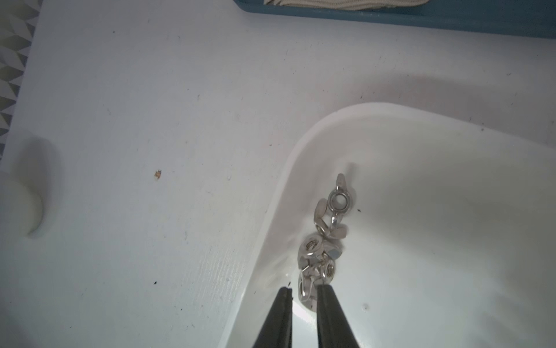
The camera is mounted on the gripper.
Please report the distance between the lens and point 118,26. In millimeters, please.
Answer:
Approximately 256 mm.
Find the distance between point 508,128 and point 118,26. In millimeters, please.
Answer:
I get 423 mm.
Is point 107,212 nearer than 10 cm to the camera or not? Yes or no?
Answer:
No
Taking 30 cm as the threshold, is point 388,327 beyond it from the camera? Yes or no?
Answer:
No
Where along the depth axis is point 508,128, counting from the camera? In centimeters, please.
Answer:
Its depth is about 14 cm.
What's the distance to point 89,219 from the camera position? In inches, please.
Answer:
Somewhere near 10 in.
